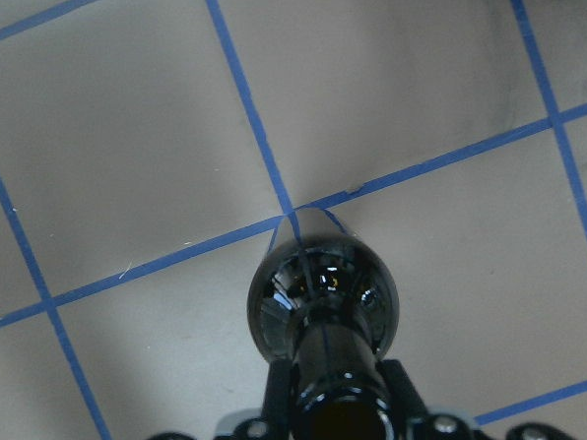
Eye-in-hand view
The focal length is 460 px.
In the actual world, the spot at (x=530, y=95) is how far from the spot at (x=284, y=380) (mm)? Close to 353 mm.
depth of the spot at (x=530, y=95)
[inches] Close to 15.1 in.
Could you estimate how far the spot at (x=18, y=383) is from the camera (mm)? It's 440 mm away.
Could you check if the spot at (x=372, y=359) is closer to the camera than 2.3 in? no
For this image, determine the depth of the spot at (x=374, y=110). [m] Roughly 0.392 m from the viewpoint.
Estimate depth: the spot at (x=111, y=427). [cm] Its depth is about 44.0 cm.
